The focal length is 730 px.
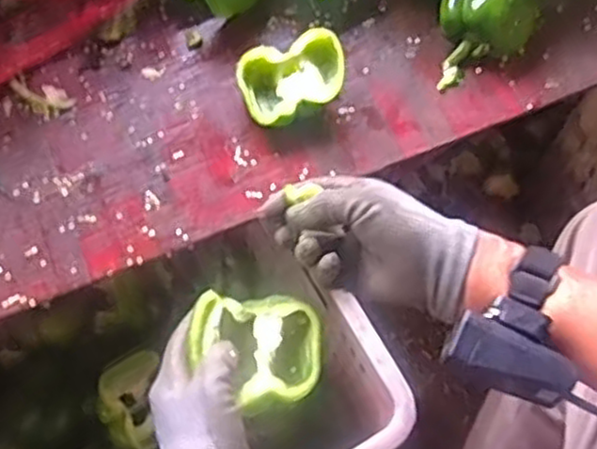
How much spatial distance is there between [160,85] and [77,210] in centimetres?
13.2

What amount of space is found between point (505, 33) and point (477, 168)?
1.202 feet

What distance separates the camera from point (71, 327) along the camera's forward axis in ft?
2.516

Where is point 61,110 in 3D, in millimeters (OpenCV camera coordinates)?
(-197, -94, 605)

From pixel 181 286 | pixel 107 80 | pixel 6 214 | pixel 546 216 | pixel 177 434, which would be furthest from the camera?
pixel 546 216

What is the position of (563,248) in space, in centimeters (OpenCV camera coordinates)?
(21.5, 1.9, 59.1)

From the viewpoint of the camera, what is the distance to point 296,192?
1.628ft

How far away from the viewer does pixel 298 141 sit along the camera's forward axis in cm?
59.5

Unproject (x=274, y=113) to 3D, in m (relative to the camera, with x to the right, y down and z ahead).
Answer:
(-0.020, -0.089, 0.585)

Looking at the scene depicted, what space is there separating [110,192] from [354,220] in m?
0.211

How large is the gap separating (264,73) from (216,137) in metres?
0.068

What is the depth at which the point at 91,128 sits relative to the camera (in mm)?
596

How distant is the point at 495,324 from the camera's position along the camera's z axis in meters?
0.409

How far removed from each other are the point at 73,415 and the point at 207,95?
344 mm

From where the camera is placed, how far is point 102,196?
0.569 m

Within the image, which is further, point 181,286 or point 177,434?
point 181,286

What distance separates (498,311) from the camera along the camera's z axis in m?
0.414

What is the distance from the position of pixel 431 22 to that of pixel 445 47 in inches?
1.11

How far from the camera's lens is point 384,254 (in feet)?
1.524

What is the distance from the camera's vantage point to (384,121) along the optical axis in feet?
2.020

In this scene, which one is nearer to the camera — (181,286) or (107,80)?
(107,80)

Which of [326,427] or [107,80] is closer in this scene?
[107,80]

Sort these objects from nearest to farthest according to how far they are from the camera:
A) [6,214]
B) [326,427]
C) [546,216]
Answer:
[6,214], [326,427], [546,216]
